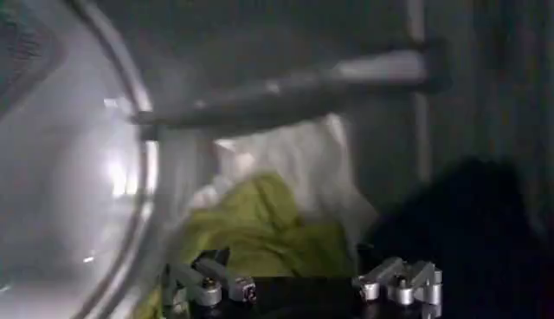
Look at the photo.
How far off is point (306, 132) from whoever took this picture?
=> 247 millimeters.
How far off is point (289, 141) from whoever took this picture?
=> 247 millimeters.
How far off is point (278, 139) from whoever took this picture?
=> 247 millimeters.
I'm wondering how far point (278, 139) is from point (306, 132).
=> 26 millimeters.
